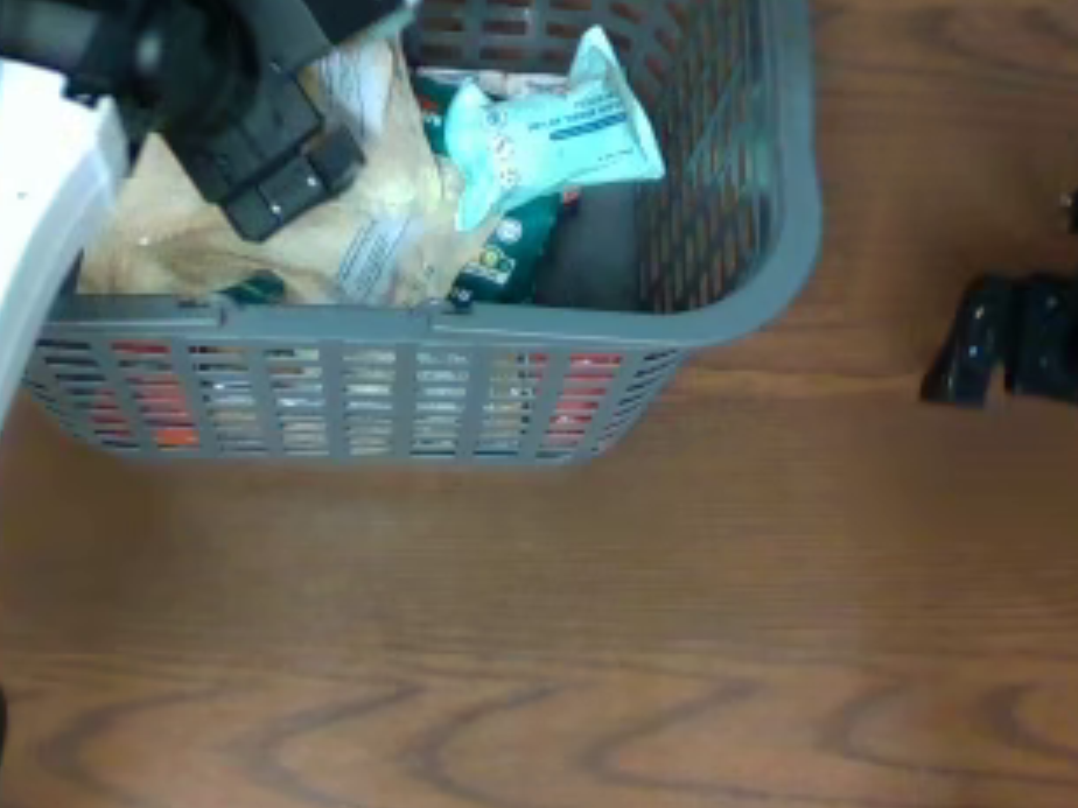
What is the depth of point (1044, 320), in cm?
78.7
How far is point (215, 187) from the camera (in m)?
0.70
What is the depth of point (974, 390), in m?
0.81
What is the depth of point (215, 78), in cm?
64.0
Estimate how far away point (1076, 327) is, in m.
0.77
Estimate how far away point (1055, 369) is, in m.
0.78
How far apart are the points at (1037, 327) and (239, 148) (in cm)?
40.0
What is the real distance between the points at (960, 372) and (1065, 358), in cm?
5.0
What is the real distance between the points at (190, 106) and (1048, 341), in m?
0.43
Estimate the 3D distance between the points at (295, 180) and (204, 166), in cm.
4.1
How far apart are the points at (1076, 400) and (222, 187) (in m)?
0.42
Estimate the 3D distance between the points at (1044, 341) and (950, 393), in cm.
5.1
